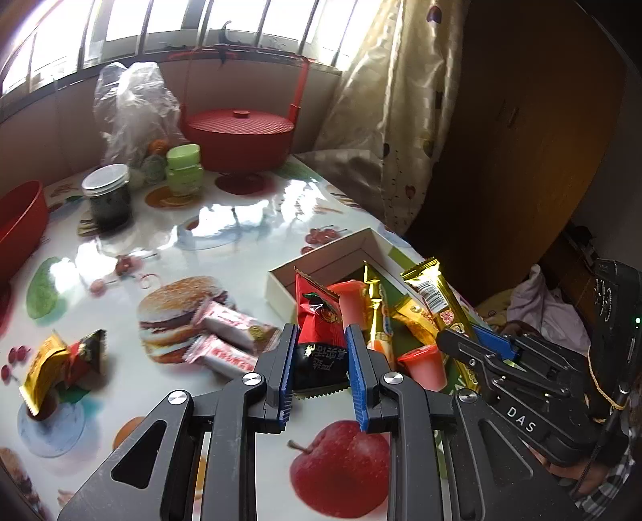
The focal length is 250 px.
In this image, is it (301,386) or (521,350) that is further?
(521,350)

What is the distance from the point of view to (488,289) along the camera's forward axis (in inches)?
33.29

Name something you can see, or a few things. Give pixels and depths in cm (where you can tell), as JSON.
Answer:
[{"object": "red bowl", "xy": [20, 225]}, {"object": "red lidded basket", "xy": [241, 136], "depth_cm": 33.9}, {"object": "plastic bag", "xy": [133, 104]}, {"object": "green jar", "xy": [183, 168], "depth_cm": 28.2}, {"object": "dark jar", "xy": [106, 196]}, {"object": "shallow white box", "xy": [321, 261], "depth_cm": 25.8}]

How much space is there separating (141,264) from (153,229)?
0.060 meters

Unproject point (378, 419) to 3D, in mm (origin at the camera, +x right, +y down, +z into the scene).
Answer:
(18, 45, 63)

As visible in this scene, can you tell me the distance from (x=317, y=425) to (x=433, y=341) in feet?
0.446

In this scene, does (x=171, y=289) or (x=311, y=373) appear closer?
(x=311, y=373)

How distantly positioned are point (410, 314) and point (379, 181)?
20.04 inches

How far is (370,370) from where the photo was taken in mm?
80

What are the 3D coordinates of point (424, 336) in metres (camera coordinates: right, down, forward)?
(0.106, 0.067, 0.226)

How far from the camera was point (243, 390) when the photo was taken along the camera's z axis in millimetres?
70

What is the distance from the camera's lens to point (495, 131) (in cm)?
59.9

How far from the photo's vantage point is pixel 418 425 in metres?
0.053

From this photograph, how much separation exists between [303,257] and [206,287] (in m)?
0.098

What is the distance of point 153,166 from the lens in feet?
0.983

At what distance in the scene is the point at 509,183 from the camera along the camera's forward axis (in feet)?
2.119

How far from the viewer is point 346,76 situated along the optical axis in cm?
58.3

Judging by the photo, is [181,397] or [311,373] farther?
[311,373]
